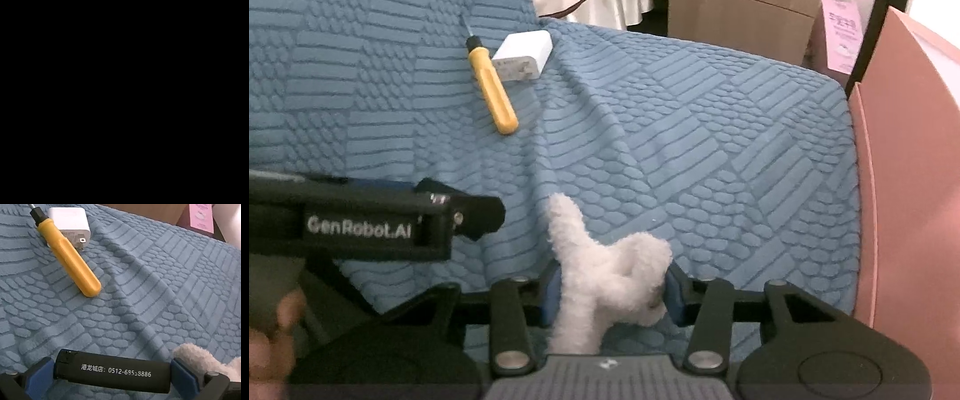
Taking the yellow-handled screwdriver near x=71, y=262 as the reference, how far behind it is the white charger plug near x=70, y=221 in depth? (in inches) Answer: 1.6 in.
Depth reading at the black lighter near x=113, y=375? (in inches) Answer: 5.4 in.
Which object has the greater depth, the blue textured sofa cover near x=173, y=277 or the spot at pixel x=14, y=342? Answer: The blue textured sofa cover near x=173, y=277.
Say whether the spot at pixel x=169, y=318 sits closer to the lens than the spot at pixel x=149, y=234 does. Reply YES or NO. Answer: YES.
